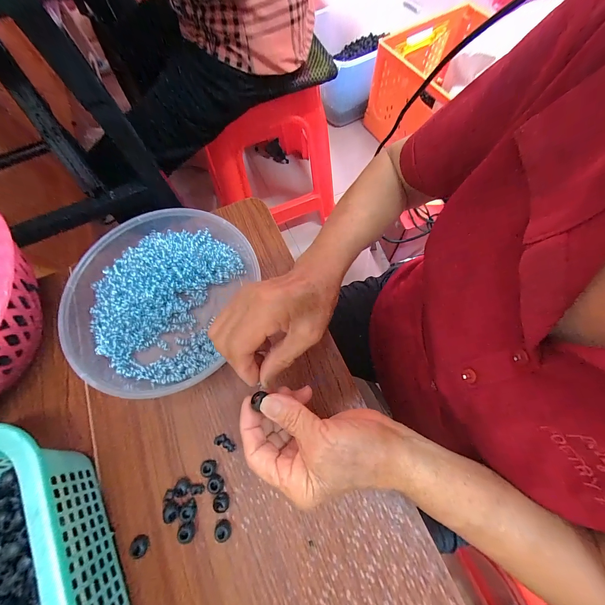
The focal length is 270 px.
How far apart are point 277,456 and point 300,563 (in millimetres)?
140

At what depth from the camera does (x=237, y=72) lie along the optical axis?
497 millimetres

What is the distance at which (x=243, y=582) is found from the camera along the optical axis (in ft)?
0.815

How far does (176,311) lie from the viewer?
1.095 ft

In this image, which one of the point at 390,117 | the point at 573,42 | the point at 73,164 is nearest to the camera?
the point at 573,42

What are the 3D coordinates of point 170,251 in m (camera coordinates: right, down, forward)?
(-0.162, -0.063, 0.331)

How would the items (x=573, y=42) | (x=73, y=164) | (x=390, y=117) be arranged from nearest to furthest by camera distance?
(x=573, y=42), (x=73, y=164), (x=390, y=117)

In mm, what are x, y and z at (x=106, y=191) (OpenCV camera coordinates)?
(-333, -188, 459)

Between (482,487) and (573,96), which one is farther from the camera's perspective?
(482,487)

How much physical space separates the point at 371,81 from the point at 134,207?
3.899 ft

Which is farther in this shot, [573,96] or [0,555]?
[0,555]

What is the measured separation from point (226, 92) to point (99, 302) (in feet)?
1.480

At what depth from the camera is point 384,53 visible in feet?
3.393

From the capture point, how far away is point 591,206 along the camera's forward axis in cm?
14.4

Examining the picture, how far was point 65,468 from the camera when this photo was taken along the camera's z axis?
0.246 meters

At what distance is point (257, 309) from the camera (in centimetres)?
19.1

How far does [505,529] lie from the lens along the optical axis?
19.1 cm

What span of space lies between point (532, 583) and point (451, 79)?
1478 millimetres

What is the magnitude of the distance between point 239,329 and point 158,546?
0.241 m

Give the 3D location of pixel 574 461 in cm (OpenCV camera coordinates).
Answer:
(17.5, 10.2, 17.3)

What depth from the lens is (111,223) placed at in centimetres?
49.4

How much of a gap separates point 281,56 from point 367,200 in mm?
415

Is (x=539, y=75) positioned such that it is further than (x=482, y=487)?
No
